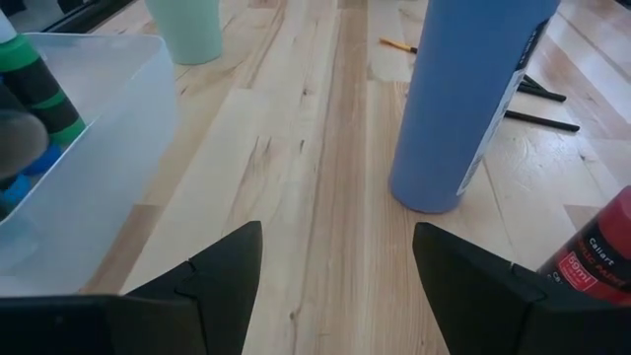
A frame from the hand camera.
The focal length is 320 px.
To bring the green bottle at pixel 35,84 to the middle of the view, should the viewport pan left or right?
Answer: left
Starting from the middle of the photo, should the arm slide right or left to avoid the tray at pixel 99,168?
Answer: right
Shifting the gripper to the camera's right: is that moving closer to the blue bottle at pixel 473,99?
Answer: yes
If a detector's box slid from the green bottle at pixel 35,84 onto the blue bottle at pixel 473,99 by mistake, did it slide right or left?
Answer: right
Suppose we store range-from-camera for the green bottle at pixel 35,84 and the blue bottle at pixel 473,99. Which gets the maximum of the two ranges, the blue bottle at pixel 473,99 or the green bottle at pixel 35,84?
Answer: the green bottle
To slide the tray at pixel 99,168 toward the centre of the photo, which side of it should I push, left or right?
Answer: left
